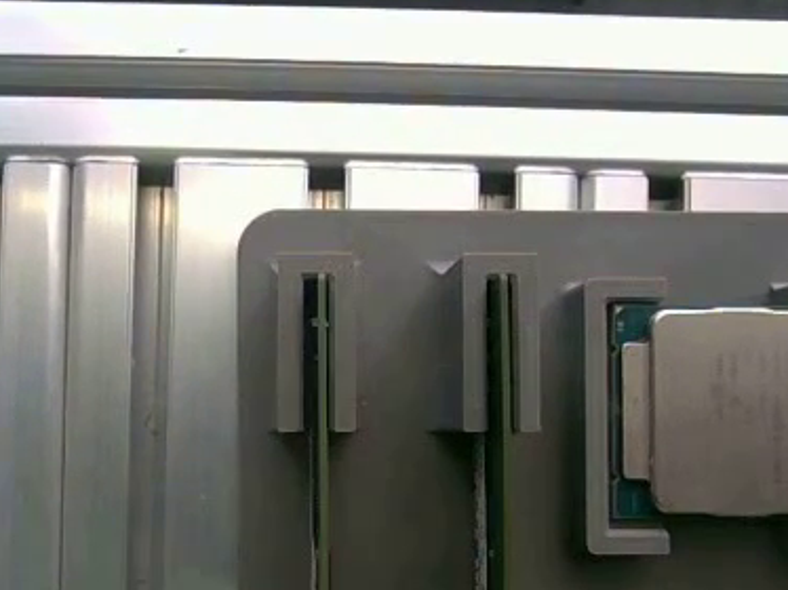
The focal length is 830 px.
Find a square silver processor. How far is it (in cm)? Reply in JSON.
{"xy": [740, 378], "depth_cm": 17.1}
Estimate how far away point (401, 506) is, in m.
0.183
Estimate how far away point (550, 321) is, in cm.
18.4
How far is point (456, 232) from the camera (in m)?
0.187
